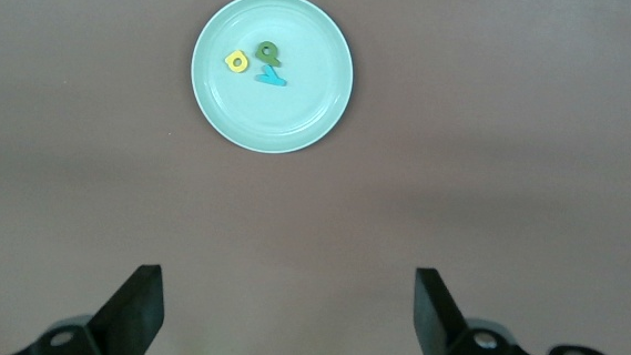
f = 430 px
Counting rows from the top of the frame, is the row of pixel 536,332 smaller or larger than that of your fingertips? Larger
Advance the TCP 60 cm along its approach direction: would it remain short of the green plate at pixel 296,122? No
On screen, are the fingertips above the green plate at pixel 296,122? No
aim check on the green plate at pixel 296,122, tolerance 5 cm Yes
